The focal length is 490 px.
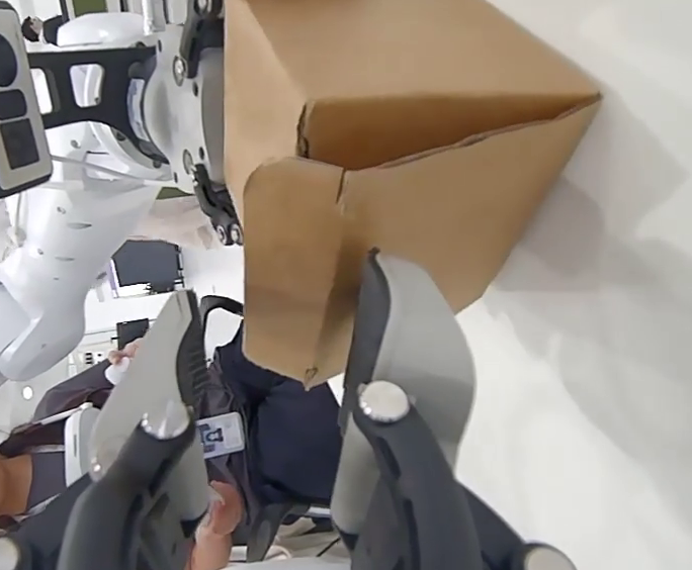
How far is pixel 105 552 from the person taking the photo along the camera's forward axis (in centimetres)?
6.0

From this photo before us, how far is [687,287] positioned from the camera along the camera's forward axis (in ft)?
0.380

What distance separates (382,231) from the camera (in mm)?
111

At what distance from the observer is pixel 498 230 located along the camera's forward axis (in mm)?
145

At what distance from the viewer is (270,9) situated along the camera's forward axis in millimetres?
123

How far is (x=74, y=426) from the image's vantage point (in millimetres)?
779

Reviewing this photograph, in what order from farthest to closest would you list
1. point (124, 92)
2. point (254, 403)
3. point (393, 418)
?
point (254, 403)
point (124, 92)
point (393, 418)

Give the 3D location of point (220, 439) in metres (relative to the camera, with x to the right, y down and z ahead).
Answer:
(-0.235, 0.281, 0.840)

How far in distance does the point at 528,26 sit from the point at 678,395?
0.353 ft

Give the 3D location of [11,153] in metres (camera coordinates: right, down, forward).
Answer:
(-0.119, -0.047, 0.155)

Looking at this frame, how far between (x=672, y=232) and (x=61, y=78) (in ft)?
0.727

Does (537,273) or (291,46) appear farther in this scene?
(537,273)

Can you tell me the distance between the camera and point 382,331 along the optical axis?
0.094 metres

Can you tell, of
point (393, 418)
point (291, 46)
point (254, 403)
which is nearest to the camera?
point (393, 418)

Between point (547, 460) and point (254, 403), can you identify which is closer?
point (547, 460)

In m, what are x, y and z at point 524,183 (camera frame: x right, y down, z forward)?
(0.046, -0.027, 0.133)

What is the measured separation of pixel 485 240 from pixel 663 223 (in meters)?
0.043

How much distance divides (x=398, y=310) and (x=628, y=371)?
7.8 centimetres

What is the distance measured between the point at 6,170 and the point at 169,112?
0.070 meters

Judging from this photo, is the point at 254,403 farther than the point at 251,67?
Yes

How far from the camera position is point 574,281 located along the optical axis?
14.7cm

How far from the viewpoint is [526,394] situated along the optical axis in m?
0.176

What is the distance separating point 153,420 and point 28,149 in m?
0.139
